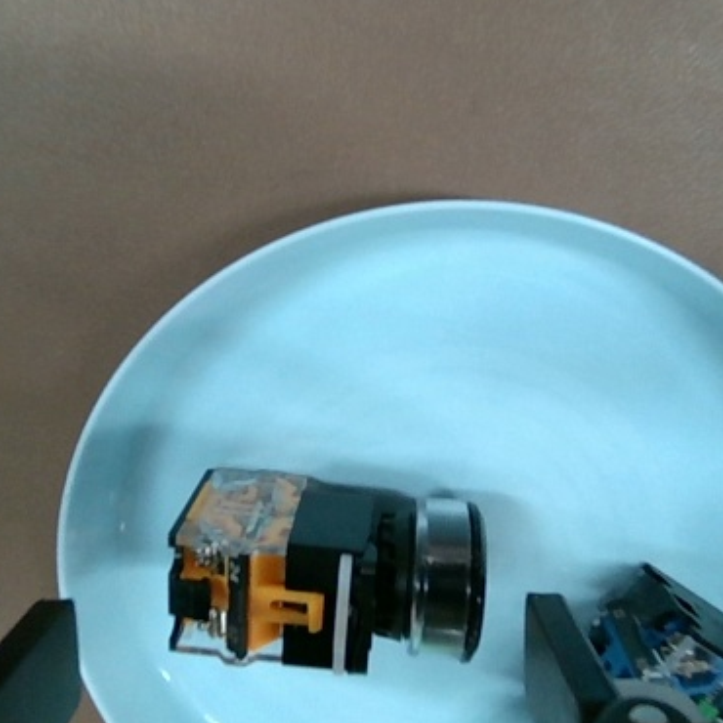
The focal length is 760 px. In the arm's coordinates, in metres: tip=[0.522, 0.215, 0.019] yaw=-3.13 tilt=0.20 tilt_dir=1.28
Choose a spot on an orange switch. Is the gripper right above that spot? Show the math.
Orange switch: at (319, 575)
Going straight down, the gripper lands at: (306, 611)
Gap right in the picture ≈ 0.003 m
Gap up in the picture ≈ 0.014 m
Picture right, in the arm's axes = (cos(yaw), sin(yaw)) = (cos(-3.13), sin(-3.13)) = (-1.000, -0.012)
Picture up, in the arm's axes = (-sin(yaw), cos(yaw)) = (0.012, -1.000)
Move = gap right × picture right + gap up × picture up = 0.003 × (-1.000, -0.012) + 0.014 × (0.012, -1.000) = (-0.003, -0.014) m
New position = tip + move = (0.522, 0.215) + (-0.003, -0.014) = (0.519, 0.201) m
Length of the move = √((-0.003)² + (-0.014)²) = 0.014 m
Lined up (within 0.02 m)? 0.014 < 0.02, so yes
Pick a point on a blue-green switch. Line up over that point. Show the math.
Blue-green switch: at (688, 659)
Going straight down, the gripper lands at: (306, 611)
Gap right in the picture ≈ 0.083 m
Gap up in the picture ≈ -0.013 m
Picture right, in the arm's axes = (cos(yaw), sin(yaw)) = (cos(-3.13), sin(-3.13)) = (-1.000, -0.012)
Picture up, in the arm's axes = (-sin(yaw), cos(yaw)) = (0.012, -1.000)
Move = gap right × picture right + gap up × picture up = 0.083 × (-1.000, -0.012) + (-0.013) × (0.012, -1.000) = (-0.083, 0.012) m
New position = tip + move = (0.522, 0.215) + (-0.083, 0.012) = (0.439, 0.227) m
Length of the move = √((-0.083)² + 0.012²) = 0.084 m
Already lined up (within 0.02 m)? 0.084 ≥ 0.02, so no
